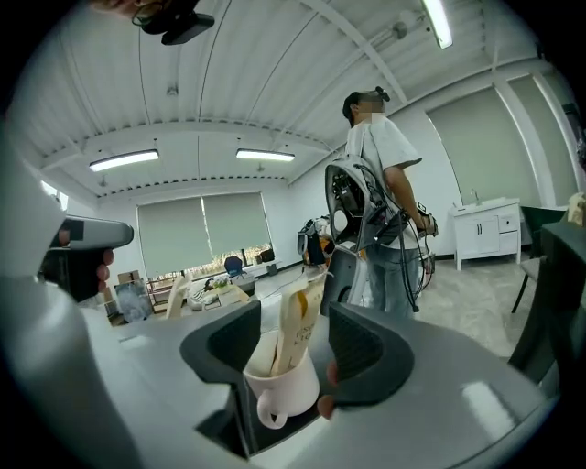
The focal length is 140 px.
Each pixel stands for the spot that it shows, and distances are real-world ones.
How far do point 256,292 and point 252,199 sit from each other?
8.138ft

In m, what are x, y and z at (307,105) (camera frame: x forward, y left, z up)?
(1.587, -0.171, 1.882)

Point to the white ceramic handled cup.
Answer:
(285, 395)

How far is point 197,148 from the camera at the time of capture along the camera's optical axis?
182.1cm

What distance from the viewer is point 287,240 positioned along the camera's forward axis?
406.4 cm

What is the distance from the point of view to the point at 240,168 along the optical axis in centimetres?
291.0

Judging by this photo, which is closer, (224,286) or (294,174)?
(224,286)

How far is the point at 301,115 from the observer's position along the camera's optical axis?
1784 millimetres

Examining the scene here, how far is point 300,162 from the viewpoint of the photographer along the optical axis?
3368 mm

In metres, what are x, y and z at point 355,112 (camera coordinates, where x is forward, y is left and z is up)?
(0.532, -0.305, 0.619)

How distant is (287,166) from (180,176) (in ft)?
8.358

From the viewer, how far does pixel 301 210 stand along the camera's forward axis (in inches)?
159.13

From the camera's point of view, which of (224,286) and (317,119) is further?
(317,119)

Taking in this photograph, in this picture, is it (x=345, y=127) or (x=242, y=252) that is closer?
(x=345, y=127)

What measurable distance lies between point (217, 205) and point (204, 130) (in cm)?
210.2

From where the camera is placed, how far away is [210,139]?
5.719ft

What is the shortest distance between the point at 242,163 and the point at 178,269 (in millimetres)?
2854

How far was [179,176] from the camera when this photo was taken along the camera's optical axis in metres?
2.323
